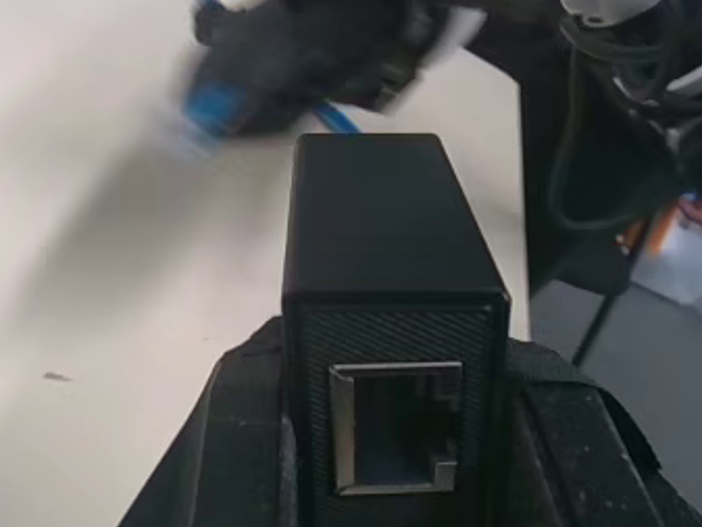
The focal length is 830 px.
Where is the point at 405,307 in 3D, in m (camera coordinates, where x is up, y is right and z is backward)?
(-0.004, 0.005, -0.073)

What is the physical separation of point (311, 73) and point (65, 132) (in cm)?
12.2

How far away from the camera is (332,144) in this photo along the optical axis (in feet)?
0.380

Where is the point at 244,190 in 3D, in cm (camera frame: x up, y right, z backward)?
(3.0, -4.3, -33.7)

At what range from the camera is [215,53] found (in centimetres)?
23.1

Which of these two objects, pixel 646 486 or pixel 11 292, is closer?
pixel 646 486

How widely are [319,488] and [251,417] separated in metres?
0.010

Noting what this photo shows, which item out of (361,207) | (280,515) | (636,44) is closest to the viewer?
(280,515)

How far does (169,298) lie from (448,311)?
0.209 meters

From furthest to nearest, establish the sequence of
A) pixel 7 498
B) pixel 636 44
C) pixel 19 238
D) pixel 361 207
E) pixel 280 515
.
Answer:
pixel 636 44 > pixel 19 238 > pixel 7 498 > pixel 361 207 > pixel 280 515

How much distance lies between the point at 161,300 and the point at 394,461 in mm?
203

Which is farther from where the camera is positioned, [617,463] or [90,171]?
[90,171]

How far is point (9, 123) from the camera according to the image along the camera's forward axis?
0.296 metres

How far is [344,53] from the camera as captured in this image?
0.241 m

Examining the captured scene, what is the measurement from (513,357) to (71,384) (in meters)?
0.173

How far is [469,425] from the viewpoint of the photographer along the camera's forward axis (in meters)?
0.075

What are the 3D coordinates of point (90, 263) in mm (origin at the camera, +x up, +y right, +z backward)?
(0, -84, -264)

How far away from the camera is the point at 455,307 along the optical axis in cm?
7.3

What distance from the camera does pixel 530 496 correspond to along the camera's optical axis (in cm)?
6.9

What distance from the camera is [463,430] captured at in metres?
0.075

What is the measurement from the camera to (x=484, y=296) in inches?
2.90

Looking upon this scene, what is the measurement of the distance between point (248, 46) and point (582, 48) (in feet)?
0.600
